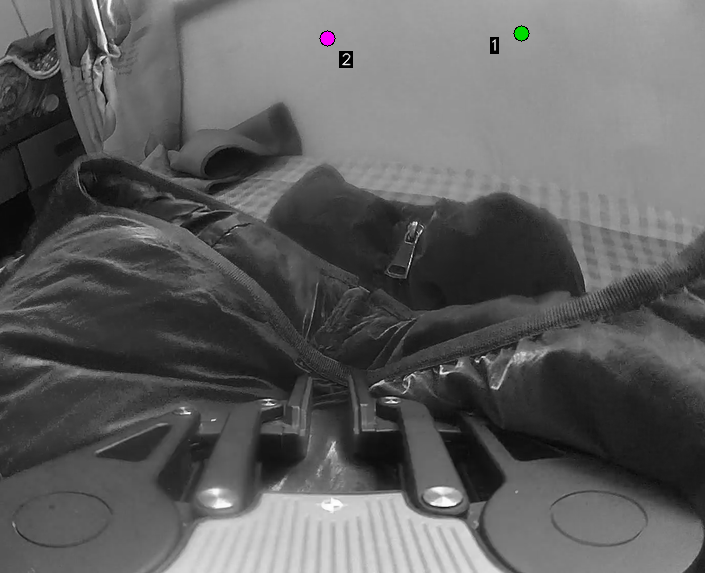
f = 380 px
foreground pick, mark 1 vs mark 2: Mark 1
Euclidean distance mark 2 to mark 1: 29.2cm
